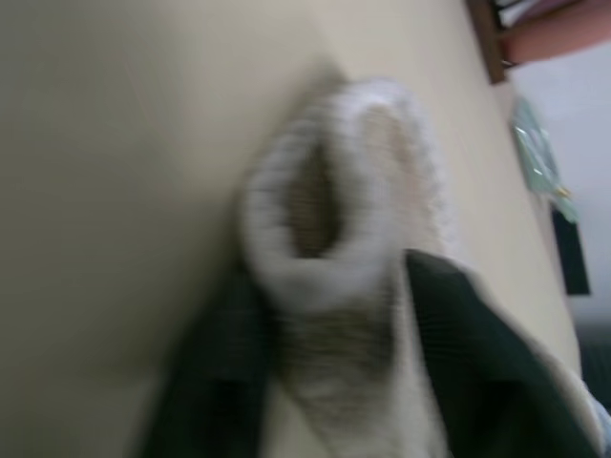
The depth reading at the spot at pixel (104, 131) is 6.9 centimetres.
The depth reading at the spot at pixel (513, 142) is 47.3 centimetres.
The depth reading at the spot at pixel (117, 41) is 7.4 centimetres.
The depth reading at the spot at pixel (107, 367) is 6.7 centimetres.
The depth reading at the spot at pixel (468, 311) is 7.3 centimetres.
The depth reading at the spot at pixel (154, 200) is 7.4 centimetres.
